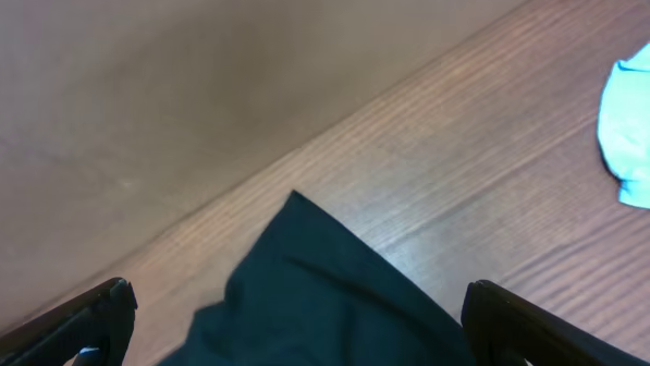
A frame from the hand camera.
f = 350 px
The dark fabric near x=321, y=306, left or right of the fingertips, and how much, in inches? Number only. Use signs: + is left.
-0.9

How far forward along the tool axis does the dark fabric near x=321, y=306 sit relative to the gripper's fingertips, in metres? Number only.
0.217

